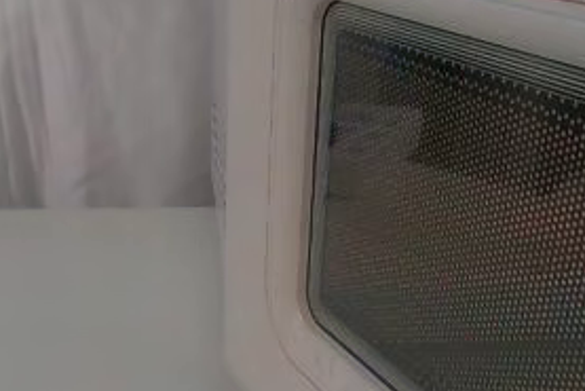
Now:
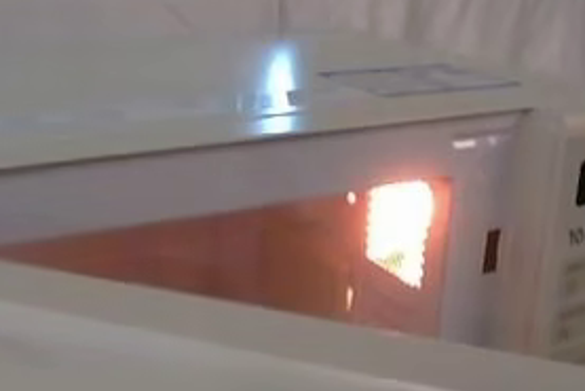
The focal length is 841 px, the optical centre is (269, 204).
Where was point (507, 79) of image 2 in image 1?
out of view
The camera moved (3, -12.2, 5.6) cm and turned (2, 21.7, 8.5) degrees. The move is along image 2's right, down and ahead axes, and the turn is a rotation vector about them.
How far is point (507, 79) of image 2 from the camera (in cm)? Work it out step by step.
Match in image 1: out of view, so can't triangulate
Depth ≈ 45.5 cm
